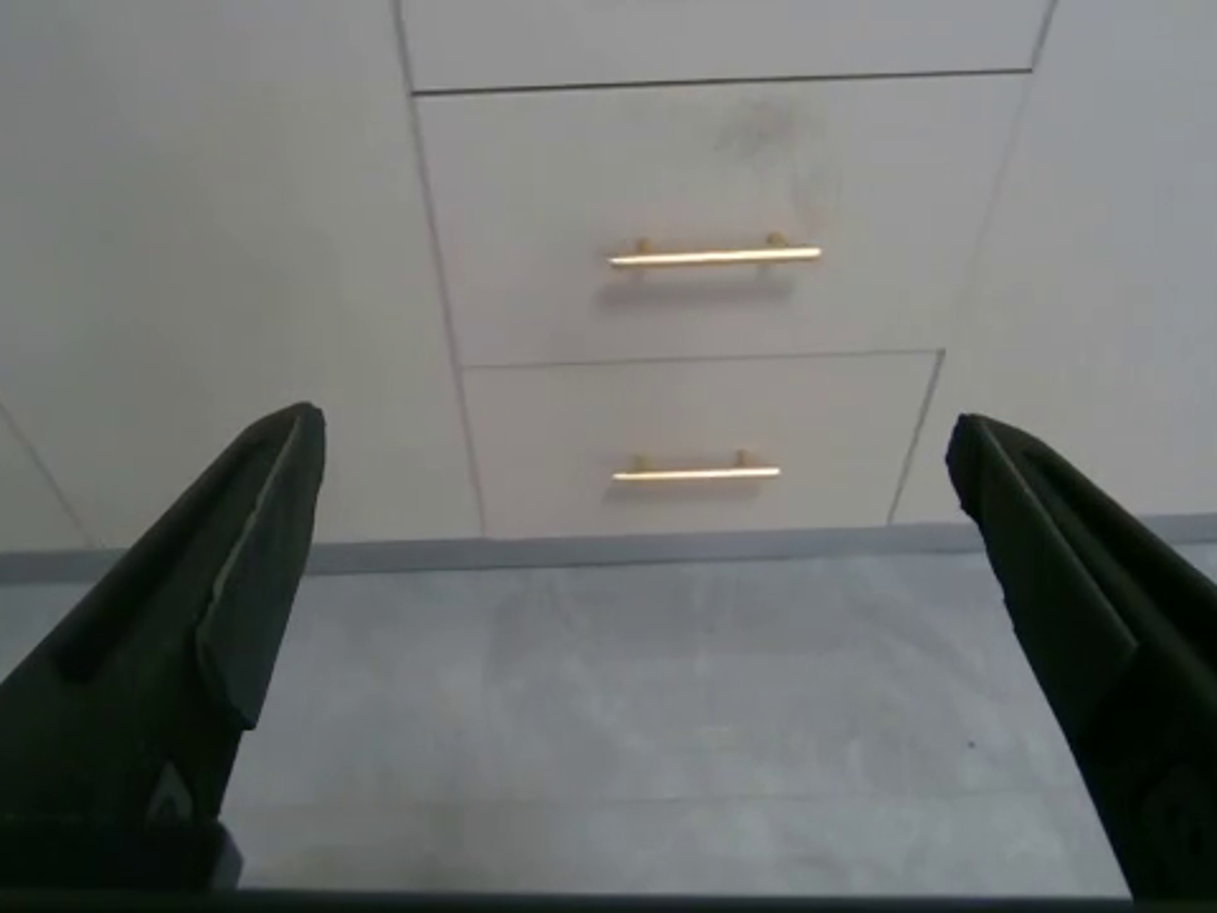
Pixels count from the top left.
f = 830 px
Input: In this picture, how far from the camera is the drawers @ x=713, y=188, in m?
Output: 0.569
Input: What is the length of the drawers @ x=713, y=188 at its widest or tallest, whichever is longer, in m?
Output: 0.386
